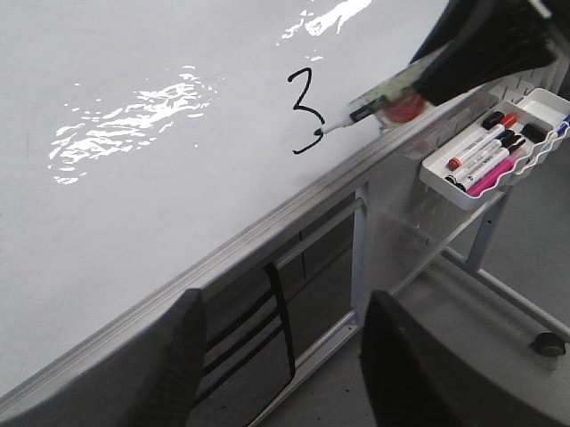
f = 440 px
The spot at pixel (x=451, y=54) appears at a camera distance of 245 mm.
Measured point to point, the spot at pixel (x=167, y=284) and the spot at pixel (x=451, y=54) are 235 mm apart.
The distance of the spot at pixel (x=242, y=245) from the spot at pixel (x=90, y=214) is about 110 mm.
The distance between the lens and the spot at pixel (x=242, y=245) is 336 mm.
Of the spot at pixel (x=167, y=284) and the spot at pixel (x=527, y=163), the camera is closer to the spot at pixel (x=167, y=284).
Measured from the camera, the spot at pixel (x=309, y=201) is 364 mm away.
